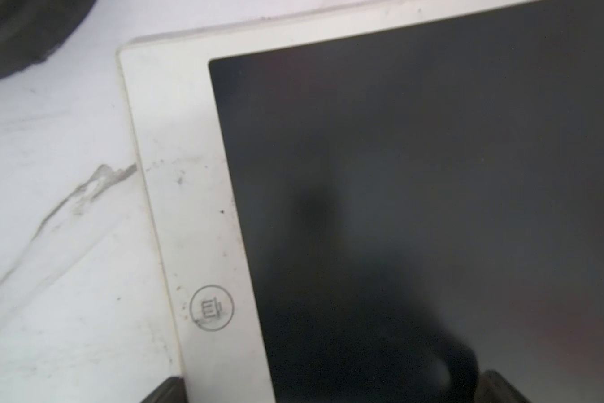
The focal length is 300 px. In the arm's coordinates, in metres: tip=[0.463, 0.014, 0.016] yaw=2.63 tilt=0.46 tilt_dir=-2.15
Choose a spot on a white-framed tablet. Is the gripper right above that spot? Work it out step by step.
White-framed tablet: at (204, 203)
Where the gripper would land: (329, 394)
Gap right in the image ≈ -0.040 m
Gap up in the image ≈ 0.058 m
Image right, in the arm's axes = (cos(yaw), sin(yaw)) = (cos(2.63), sin(2.63)) = (-0.872, 0.490)
Image up, in the arm's axes = (-sin(yaw), cos(yaw)) = (-0.490, -0.872)
Move = gap right × image right + gap up × image up = -0.040 × (-0.872, 0.490) + 0.058 × (-0.490, -0.872) = (0.006, -0.070) m
Target = tip + move = (0.463, 0.014) + (0.006, -0.070) = (0.469, -0.056) m
Distance to move = √(0.006² + (-0.070)²) = 0.070 m
Lined up (within 0.02 m)? 0.070 ≥ 0.02, so no
